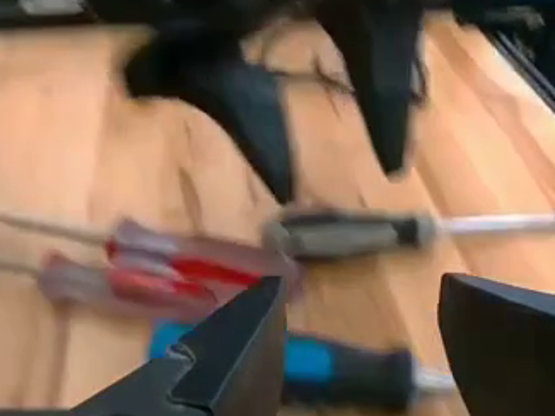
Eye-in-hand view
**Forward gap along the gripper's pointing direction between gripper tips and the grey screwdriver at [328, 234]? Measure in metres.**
0.193 m along the approach axis.

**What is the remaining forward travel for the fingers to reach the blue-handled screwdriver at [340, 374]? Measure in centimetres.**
Looks like 10.7 cm.

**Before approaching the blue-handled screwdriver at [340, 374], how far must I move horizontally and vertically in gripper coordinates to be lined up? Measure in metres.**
Move the gripper 0.002 m to the left and 0.097 m down.

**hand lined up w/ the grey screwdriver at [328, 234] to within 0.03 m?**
nope

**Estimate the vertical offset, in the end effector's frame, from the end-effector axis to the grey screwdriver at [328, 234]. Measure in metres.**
The gripper's vertical error to the grey screwdriver at [328, 234], expressed in its own frame, is 0.066 m down.

